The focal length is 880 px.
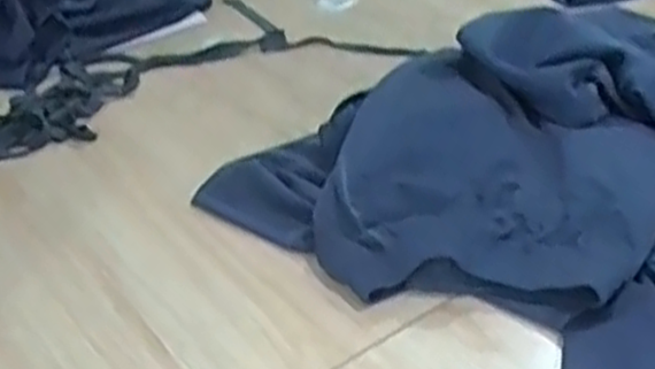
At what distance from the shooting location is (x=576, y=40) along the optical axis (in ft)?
2.768

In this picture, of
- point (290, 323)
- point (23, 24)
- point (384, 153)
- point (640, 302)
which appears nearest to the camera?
point (640, 302)

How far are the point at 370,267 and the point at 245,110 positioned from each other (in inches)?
14.03

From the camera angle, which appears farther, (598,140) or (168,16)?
(168,16)

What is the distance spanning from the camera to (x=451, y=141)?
0.789m

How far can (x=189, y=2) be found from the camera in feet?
4.093

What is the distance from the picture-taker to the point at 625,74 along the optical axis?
0.746 metres

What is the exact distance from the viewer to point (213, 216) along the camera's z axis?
0.861 meters

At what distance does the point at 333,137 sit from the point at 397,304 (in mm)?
196

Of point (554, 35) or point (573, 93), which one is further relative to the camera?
point (554, 35)

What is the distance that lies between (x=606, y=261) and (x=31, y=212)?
1.824ft

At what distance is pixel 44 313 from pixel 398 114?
0.355m

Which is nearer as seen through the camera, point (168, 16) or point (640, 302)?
point (640, 302)

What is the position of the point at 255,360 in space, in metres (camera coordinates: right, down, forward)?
(-0.056, 0.138, 0.684)

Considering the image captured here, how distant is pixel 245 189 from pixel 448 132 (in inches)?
7.97

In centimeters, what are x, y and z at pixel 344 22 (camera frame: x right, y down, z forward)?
(2.3, -21.3, 118.5)

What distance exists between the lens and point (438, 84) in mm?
827

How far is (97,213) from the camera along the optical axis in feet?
2.912

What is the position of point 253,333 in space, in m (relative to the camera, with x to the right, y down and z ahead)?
(-0.060, 0.121, 0.711)

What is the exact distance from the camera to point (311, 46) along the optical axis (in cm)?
112.2

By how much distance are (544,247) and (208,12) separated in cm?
70.4

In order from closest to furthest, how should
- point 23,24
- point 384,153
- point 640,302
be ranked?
point 640,302, point 384,153, point 23,24

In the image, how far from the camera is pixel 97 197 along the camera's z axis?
2.990 feet
